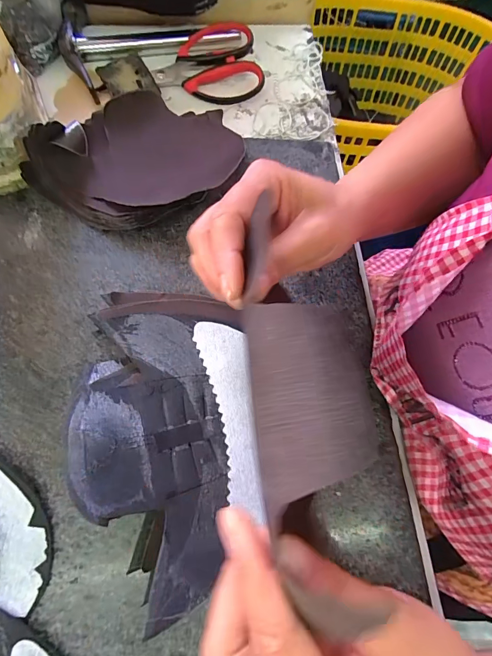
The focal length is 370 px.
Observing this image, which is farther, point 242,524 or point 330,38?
point 330,38

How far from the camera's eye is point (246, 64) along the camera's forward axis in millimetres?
416

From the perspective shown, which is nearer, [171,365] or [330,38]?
[171,365]

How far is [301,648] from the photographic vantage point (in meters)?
0.139

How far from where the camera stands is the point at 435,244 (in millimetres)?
247

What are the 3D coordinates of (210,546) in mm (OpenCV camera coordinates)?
(-22, 134, 233)

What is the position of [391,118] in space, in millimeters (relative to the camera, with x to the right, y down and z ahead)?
(396, -573, 983)

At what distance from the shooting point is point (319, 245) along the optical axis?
21.7 cm

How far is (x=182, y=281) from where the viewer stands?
334mm

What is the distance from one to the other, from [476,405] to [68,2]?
589 mm

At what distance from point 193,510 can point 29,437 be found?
143 mm

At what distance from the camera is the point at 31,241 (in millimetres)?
335

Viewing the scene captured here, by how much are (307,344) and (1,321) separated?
27.9cm

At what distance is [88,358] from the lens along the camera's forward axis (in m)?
0.307

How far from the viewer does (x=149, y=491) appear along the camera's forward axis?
0.237 m

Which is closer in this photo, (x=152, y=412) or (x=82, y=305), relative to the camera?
(x=152, y=412)

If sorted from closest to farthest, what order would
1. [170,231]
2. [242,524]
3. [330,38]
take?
[242,524], [170,231], [330,38]

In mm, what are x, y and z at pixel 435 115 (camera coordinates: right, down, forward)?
(158, -177, 300)

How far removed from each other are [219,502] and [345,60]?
3.412 feet

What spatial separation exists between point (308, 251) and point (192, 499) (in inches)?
6.88

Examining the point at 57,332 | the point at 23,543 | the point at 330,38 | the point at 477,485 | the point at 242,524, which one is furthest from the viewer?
the point at 330,38

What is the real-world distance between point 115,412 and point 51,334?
103mm

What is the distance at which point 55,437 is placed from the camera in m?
0.287
